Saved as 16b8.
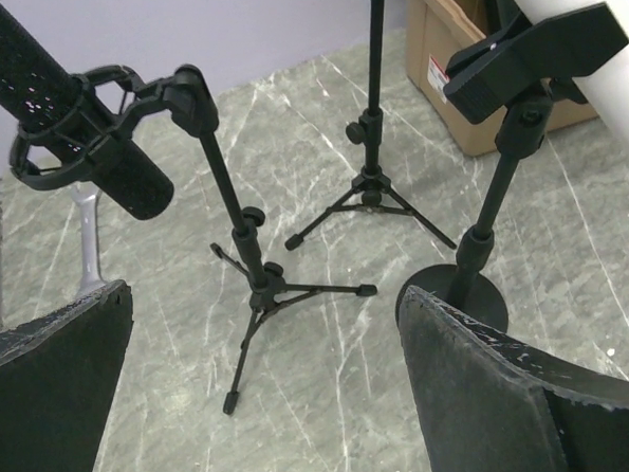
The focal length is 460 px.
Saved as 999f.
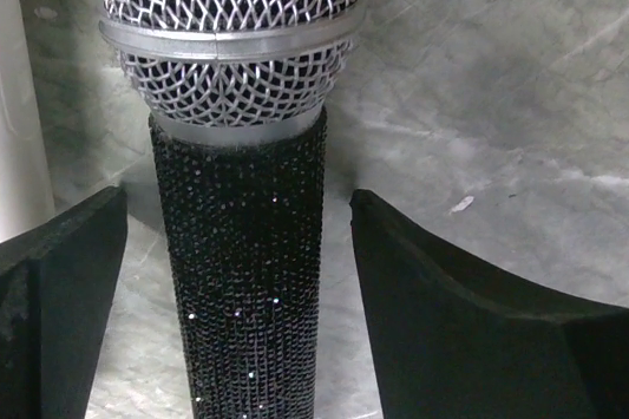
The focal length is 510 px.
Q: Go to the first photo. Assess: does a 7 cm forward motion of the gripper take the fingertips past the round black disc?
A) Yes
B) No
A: B) No
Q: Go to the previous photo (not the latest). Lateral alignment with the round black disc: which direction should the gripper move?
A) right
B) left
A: A) right
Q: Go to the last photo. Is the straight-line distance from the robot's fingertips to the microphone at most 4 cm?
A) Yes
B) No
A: B) No
